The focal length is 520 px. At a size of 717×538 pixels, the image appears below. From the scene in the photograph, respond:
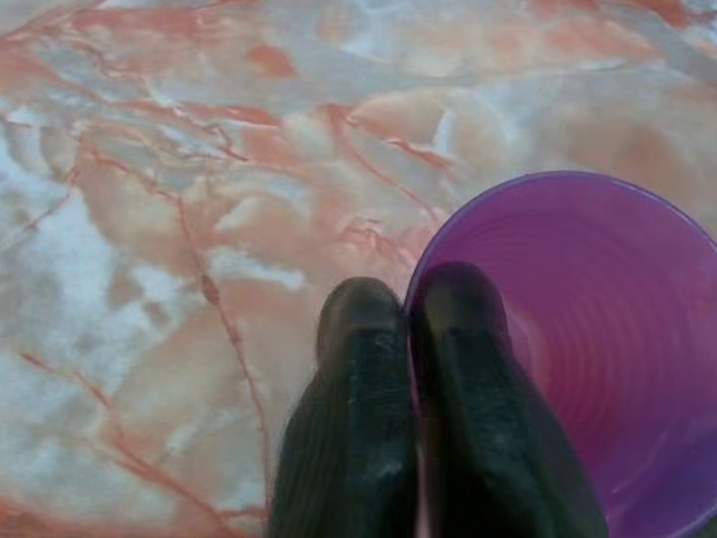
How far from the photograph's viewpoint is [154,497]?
6.24 inches

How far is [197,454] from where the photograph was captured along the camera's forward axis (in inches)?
6.54

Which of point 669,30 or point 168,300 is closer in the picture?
point 168,300

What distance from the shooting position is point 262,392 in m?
0.179

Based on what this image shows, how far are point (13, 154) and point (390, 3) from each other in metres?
0.217

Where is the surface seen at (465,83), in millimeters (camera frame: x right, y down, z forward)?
(58, -101, 276)

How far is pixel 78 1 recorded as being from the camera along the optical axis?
0.270 meters

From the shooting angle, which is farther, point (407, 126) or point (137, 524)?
point (407, 126)

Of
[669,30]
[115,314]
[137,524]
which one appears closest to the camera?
[137,524]

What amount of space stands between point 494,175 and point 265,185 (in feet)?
0.355

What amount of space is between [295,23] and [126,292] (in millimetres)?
179

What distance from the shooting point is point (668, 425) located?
113mm

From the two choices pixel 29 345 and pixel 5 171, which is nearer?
pixel 29 345

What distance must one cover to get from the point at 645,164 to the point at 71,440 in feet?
0.929

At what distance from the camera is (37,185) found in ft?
0.686

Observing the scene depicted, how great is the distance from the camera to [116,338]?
18.2 centimetres

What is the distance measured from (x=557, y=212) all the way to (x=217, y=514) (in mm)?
134

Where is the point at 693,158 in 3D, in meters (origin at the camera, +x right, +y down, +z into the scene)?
(0.181, -0.060, 0.269)

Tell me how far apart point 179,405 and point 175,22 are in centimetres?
20.5

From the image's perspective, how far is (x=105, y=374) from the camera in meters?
0.175

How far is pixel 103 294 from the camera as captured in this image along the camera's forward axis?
0.189 m

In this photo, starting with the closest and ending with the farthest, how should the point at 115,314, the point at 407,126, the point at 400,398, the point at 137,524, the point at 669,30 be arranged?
the point at 400,398, the point at 137,524, the point at 115,314, the point at 407,126, the point at 669,30

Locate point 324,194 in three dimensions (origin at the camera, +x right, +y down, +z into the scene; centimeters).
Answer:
(-1.5, -3.3, 22.5)
